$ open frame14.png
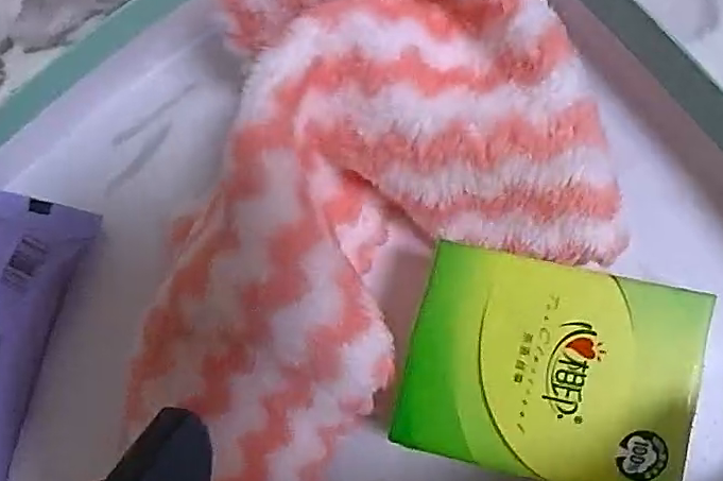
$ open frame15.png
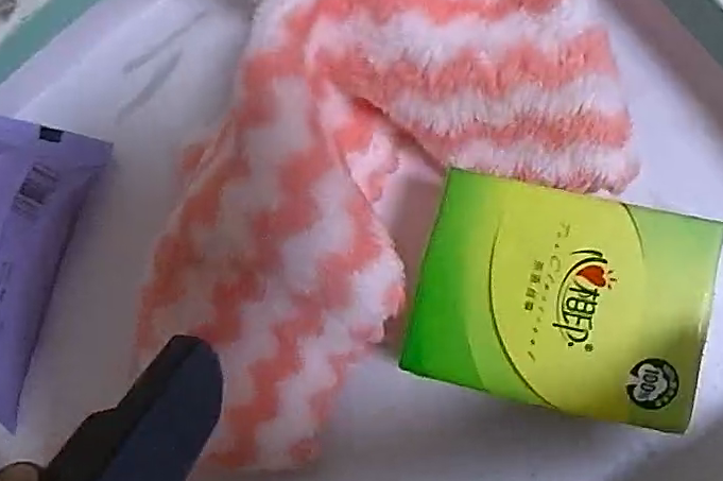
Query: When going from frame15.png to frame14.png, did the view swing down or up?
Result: up
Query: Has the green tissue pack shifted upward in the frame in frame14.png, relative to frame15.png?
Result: no
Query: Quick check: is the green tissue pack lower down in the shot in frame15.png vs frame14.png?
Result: no
